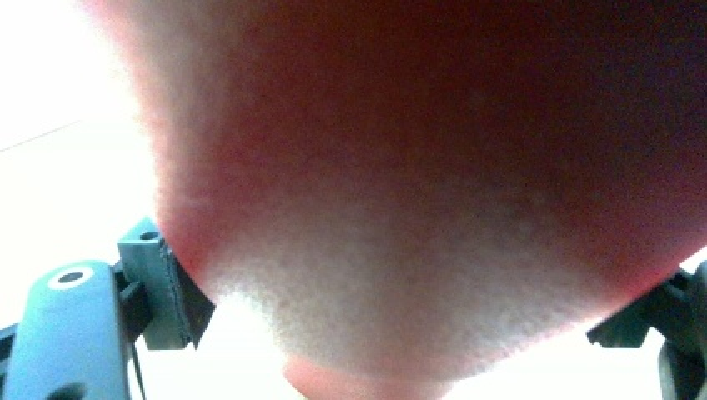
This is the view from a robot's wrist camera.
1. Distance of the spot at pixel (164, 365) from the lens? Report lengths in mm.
Roughly 119 mm
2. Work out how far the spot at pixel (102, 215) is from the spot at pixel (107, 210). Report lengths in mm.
Roughly 3 mm
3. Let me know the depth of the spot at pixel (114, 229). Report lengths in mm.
Roughly 156 mm
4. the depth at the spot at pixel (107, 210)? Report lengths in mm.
Roughly 162 mm
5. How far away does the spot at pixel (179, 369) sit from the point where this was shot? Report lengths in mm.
Roughly 119 mm
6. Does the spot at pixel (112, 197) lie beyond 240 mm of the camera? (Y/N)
N
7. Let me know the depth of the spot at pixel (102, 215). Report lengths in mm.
Roughly 160 mm
